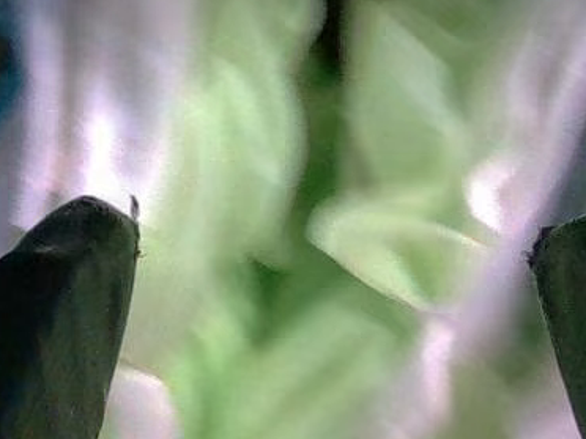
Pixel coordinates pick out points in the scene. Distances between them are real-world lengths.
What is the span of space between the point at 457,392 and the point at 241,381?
76mm

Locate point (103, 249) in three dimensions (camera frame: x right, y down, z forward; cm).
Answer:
(-2.5, 0.4, 8.5)

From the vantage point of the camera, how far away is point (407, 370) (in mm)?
227

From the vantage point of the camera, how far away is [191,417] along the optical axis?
0.770 ft

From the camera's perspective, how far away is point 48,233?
0.085m

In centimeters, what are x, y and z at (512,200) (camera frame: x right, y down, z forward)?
(6.3, -0.5, 18.3)

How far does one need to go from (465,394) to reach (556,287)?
129mm

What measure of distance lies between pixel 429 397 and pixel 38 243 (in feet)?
0.573

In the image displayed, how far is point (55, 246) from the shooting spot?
8.0 cm

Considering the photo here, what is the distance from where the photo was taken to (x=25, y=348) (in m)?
0.064

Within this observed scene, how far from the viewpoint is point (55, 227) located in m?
0.087

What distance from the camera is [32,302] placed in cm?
6.8

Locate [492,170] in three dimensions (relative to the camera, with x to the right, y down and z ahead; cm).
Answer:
(5.7, -1.4, 18.3)

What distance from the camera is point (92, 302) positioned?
0.267ft

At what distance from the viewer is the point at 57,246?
80 mm
